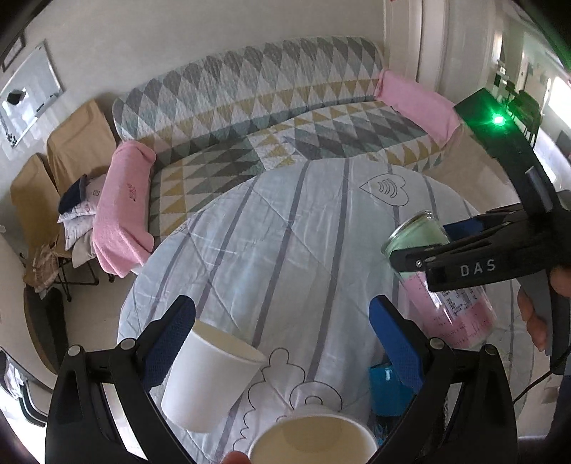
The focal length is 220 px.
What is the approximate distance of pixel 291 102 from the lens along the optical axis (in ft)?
3.300

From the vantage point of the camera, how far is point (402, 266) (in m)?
0.157

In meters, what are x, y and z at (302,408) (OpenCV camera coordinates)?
(0.019, 0.146, 0.142)

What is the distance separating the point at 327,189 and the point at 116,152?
3.354ft

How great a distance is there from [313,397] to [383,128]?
1127mm

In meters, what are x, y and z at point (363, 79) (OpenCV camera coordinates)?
(0.502, -0.939, 1.015)

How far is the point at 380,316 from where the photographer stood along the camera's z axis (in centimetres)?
9.5

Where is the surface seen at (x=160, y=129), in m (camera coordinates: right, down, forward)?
(-0.573, -0.508, 0.851)

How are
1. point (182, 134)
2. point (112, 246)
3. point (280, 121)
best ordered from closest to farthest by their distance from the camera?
point (112, 246)
point (182, 134)
point (280, 121)

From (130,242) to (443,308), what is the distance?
2.443ft

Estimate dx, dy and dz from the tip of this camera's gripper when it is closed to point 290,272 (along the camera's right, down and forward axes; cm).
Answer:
(1.1, 0.4, 9.4)

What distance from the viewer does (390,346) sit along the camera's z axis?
8.0cm

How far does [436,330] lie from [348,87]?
1332 millimetres

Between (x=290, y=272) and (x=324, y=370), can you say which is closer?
(x=324, y=370)

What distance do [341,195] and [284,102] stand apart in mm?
967

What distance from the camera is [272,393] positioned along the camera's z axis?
0.160 m

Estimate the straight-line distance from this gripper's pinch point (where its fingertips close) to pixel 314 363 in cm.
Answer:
9.7

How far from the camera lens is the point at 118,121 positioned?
744 millimetres

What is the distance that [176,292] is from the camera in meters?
0.224

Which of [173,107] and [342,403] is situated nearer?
[342,403]

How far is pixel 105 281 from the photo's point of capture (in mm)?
1070

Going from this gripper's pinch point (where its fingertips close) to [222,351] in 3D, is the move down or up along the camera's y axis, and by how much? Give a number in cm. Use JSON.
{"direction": "down", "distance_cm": 4.3}

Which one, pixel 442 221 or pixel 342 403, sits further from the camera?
pixel 442 221

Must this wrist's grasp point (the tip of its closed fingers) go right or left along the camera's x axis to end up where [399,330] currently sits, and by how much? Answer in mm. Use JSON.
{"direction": "right", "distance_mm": 50}

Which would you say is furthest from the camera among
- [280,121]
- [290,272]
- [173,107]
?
[280,121]

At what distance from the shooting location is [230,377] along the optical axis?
0.428 feet

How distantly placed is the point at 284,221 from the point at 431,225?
16.2 centimetres
